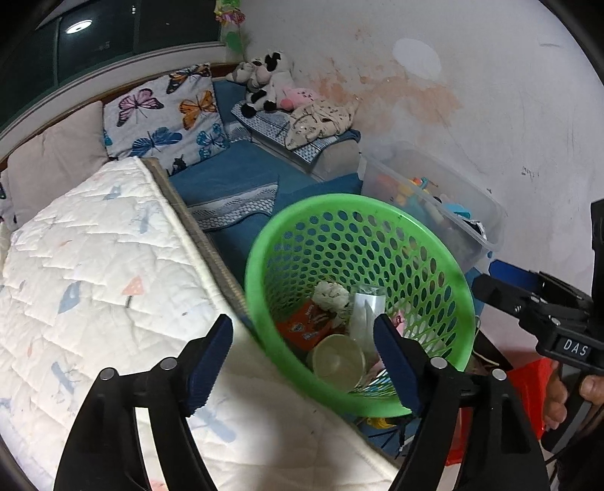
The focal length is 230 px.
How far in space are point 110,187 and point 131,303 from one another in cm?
26.1

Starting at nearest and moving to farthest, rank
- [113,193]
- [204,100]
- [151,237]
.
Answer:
[151,237]
[113,193]
[204,100]

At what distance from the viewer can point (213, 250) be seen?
24.9cm

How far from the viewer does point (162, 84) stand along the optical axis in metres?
0.658

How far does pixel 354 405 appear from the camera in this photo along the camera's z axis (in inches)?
5.67

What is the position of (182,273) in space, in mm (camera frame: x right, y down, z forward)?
(-114, 16, 203)

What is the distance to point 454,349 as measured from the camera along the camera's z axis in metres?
0.201

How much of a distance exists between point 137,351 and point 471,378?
221 millimetres

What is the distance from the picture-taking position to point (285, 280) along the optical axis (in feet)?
1.101

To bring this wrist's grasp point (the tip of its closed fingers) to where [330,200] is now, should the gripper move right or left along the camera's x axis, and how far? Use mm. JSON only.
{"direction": "right", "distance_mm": 39}

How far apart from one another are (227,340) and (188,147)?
3.412ft

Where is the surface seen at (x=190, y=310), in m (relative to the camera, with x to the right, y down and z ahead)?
(-0.095, 0.046, 0.180)

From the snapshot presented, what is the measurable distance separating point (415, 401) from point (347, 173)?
0.964 metres

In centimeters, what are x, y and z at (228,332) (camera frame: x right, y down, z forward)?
(-3.6, 3.7, 10.6)

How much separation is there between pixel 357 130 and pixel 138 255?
0.940 metres

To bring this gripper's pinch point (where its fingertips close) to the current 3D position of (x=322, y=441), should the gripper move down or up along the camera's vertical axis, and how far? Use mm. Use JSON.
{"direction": "down", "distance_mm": 96}

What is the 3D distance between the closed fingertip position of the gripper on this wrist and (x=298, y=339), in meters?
0.239

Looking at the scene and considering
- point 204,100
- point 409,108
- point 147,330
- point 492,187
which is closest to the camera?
point 147,330

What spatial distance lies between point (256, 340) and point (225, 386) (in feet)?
0.149

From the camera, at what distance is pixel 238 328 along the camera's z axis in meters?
0.178

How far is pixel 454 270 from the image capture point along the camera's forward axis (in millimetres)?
258

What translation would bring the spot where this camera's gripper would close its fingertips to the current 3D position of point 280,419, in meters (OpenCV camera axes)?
(-0.014, 0.079, 0.004)

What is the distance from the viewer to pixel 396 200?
1.802 feet

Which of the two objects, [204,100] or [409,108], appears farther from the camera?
[204,100]

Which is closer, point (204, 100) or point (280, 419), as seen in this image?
point (280, 419)

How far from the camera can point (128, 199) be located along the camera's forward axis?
26.8 centimetres
